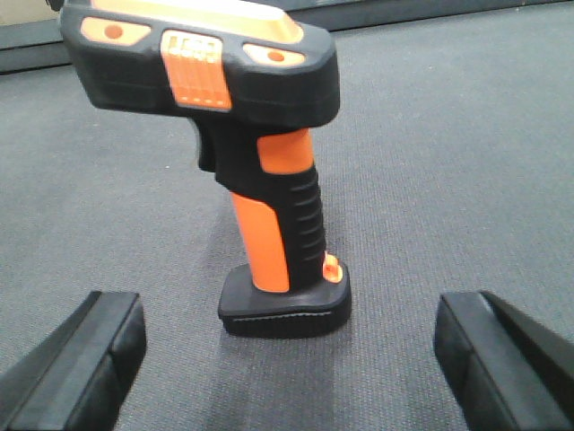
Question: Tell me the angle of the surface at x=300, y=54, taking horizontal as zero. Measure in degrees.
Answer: 23

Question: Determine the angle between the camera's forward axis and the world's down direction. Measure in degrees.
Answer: 53

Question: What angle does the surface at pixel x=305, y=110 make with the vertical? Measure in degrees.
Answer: 3

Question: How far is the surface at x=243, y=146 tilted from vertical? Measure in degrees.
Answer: 1

